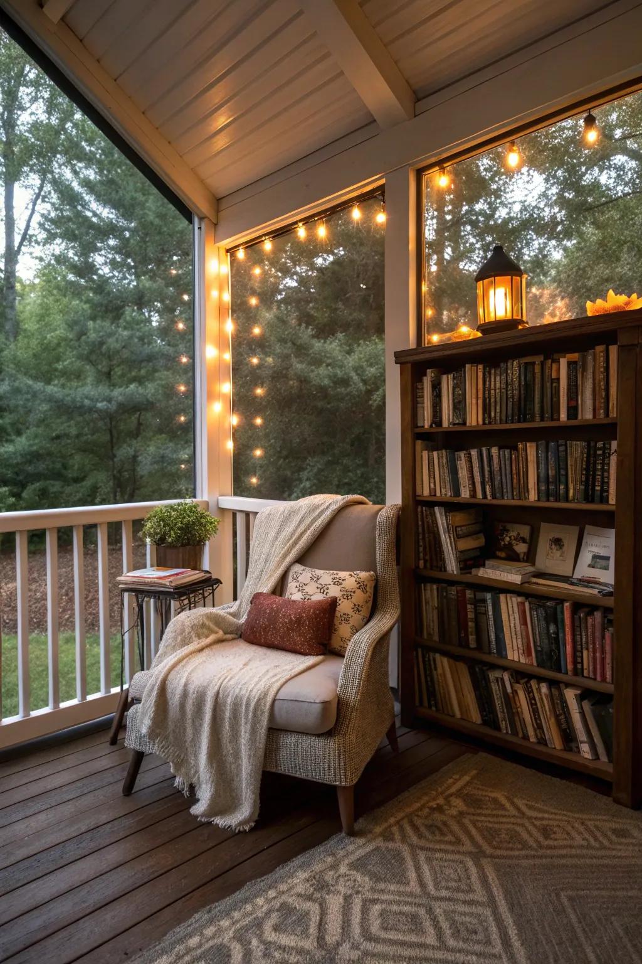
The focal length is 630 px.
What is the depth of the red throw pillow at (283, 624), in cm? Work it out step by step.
Endpoints: (242, 624), (332, 624)
Physical size ~ 33.6 cm
Apparent size = 332 - 242 = 90 px
Distance = focal length * physical size / apparent size = 630 * 33.6 / 90 = 235.2 cm
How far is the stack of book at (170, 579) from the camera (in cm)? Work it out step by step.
Endpoints: (117, 578), (209, 576)
Physical size ~ 38.2 cm
Apparent size = sqrt((209 - 117)**2 + (578 - 576)**2) = 92 px
Distance = focal length * physical size / apparent size = 630 * 38.2 / 92 = 261.6 cm
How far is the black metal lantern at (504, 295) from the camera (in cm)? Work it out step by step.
Endpoints: (499, 245), (501, 332)
Physical size ~ 33.1 cm
Apparent size = sqrt((501 - 499)**2 + (332 - 245)**2) = 87 px
Distance = focal length * physical size / apparent size = 630 * 33.1 / 87 = 239.7 cm
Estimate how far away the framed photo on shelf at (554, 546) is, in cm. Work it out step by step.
Endpoints: (559, 524), (551, 575)
Physical size ~ 19.5 cm
Apparent size = sqrt((559 - 551)**2 + (575 - 524)**2) = 52 px
Distance = focal length * physical size / apparent size = 630 * 19.5 / 52 = 236.2 cm
